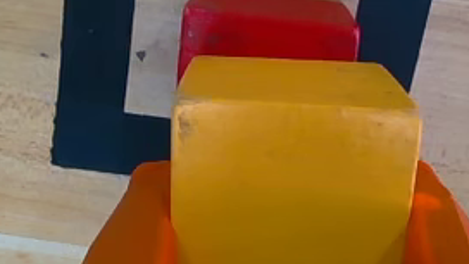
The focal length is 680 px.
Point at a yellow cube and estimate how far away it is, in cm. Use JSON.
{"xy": [293, 150], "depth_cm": 11.7}
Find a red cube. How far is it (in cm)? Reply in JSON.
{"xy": [228, 21], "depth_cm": 15.3}
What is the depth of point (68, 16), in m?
0.19
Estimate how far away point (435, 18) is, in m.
0.19
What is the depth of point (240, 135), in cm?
11.6
